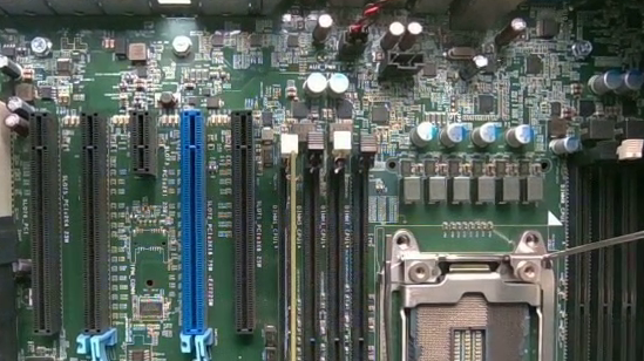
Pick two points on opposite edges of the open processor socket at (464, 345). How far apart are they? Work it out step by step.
Real size ≈ 7.7 cm
Edge pixels: (380, 345), (554, 345)
Apparent size = 554 - 380 = 174 px
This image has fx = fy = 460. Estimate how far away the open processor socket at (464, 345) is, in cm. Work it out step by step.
Depth = focal length * real size / apparent size = 460 * 7.7 / 174 = 20.4 cm
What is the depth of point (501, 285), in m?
0.193
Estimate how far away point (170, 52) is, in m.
0.194
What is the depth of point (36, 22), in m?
0.192
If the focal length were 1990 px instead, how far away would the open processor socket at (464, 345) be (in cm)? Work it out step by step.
Depth = focal length * real size / apparent size = 1990 * 7.7 / 174 = 88.1 cm
